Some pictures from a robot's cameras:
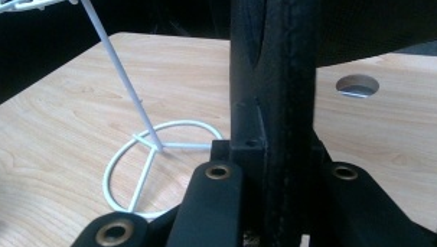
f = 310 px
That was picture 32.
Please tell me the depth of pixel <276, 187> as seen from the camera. 0.064 metres
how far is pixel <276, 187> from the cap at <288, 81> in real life 0.022 metres
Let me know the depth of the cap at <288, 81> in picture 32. 0.055 metres
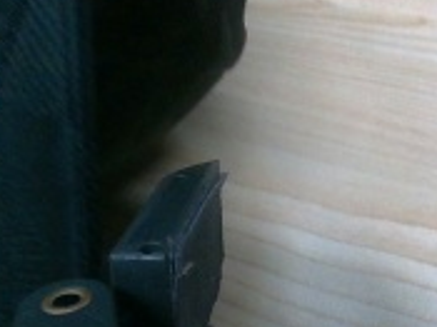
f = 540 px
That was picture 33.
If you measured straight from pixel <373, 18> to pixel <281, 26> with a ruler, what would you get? 0.043 metres
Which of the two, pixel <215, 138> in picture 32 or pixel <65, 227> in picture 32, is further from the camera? pixel <215, 138> in picture 32
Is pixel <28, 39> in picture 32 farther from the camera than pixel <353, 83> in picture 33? yes
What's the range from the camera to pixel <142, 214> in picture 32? 0.301 metres
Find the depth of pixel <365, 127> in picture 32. 0.323 metres
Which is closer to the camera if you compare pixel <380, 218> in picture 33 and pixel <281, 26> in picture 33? pixel <380, 218> in picture 33
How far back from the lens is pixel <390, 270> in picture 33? 0.170 metres
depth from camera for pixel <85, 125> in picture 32 0.452 metres
